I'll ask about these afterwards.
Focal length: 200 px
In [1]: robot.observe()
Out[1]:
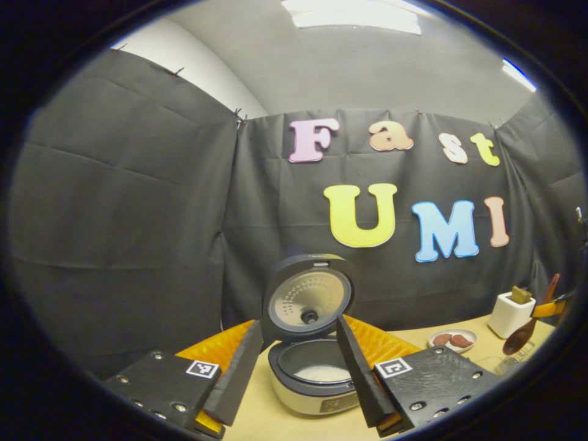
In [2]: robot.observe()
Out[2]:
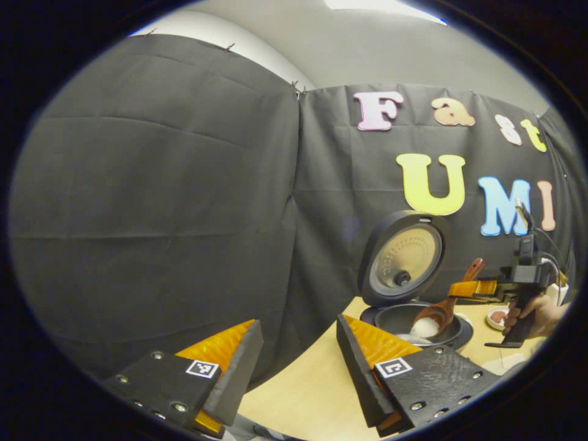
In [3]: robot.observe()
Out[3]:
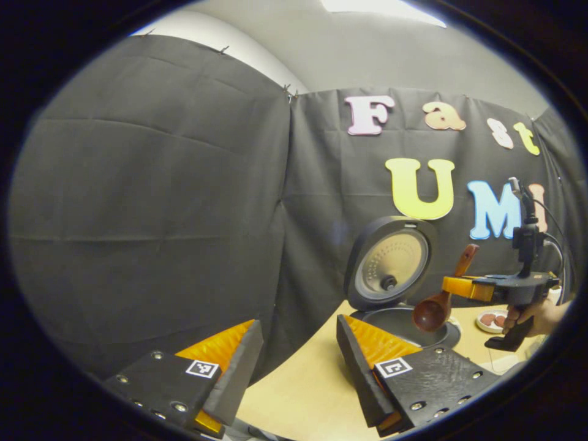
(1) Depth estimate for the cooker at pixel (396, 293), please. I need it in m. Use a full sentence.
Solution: The z-distance from the camera to the cooker at pixel (396, 293) is 0.441 m.
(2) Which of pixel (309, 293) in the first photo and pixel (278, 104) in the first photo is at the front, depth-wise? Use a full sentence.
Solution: Out of pixel (309, 293) in the first photo and pixel (278, 104) in the first photo, closest to the camera is pixel (309, 293) in the first photo.
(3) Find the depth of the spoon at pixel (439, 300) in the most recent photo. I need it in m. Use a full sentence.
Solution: The spoon at pixel (439, 300) in the most recent photo sits 0.240 m from the camera.
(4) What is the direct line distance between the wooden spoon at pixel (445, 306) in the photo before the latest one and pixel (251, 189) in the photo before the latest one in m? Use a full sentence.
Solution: As the crow flies, the wooden spoon at pixel (445, 306) in the photo before the latest one to pixel (251, 189) in the photo before the latest one is 0.798 m.
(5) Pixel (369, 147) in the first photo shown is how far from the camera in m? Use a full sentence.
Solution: Pixel (369, 147) in the first photo shown has a depth from the camera of 0.950 m.
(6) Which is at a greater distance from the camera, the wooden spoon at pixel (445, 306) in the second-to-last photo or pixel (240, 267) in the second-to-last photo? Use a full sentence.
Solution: Of the two, the wooden spoon at pixel (445, 306) in the second-to-last photo and pixel (240, 267) in the second-to-last photo, the farther is pixel (240, 267) in the second-to-last photo.
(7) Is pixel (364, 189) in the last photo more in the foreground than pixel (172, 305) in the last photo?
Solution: Nope.
